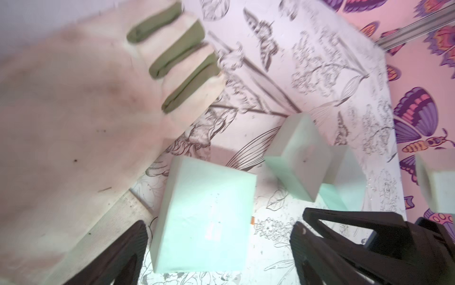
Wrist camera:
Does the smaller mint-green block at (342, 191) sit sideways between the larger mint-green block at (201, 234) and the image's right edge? Yes
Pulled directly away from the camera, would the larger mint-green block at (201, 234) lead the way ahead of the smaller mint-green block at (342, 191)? No
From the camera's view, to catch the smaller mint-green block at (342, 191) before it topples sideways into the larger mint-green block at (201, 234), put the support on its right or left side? Left
